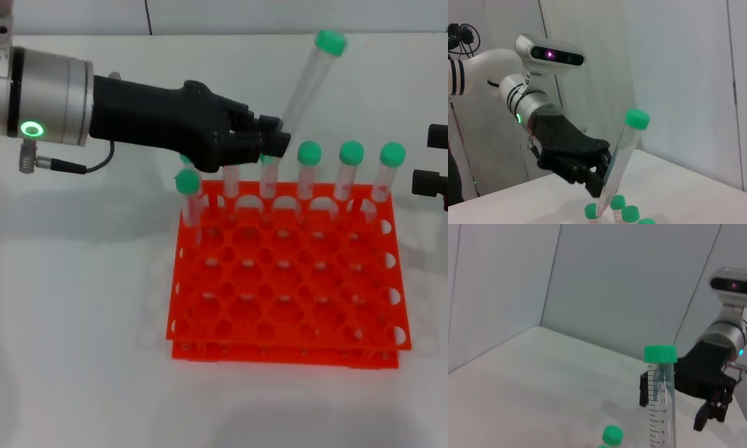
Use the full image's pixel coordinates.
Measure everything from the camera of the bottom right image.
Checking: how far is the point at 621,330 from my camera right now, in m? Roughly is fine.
0.78
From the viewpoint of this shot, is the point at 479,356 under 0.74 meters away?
Yes.
